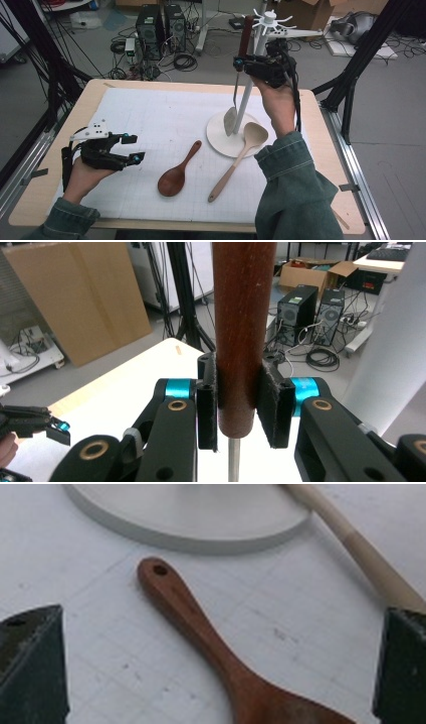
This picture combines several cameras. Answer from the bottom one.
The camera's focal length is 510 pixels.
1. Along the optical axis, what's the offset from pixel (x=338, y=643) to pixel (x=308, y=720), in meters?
-0.063
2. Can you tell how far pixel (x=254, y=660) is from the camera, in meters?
0.287
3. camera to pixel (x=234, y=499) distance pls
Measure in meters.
0.389
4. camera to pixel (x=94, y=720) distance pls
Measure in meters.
0.238
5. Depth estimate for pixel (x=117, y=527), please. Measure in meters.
0.346
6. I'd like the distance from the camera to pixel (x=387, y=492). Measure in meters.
0.470
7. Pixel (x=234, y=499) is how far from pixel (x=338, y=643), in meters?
0.143
